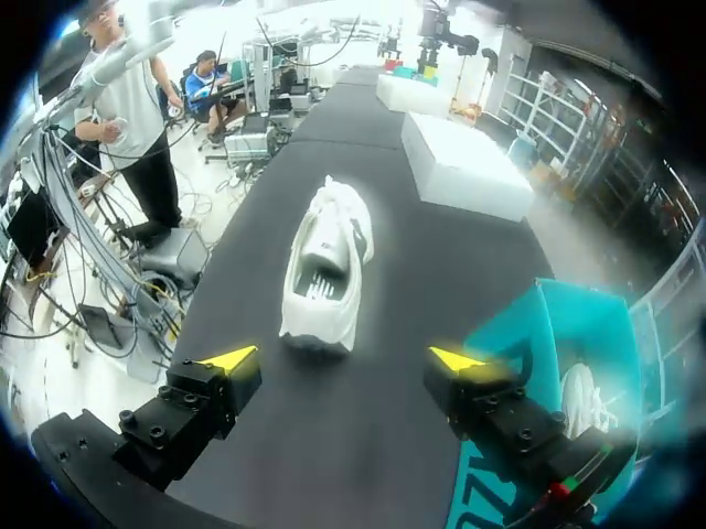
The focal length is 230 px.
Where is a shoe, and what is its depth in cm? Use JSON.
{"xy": [332, 247], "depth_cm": 27.5}
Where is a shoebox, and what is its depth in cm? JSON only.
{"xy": [461, 171], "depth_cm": 39.4}
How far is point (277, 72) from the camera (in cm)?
268.7
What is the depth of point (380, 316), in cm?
31.1
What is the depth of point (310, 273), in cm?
27.7
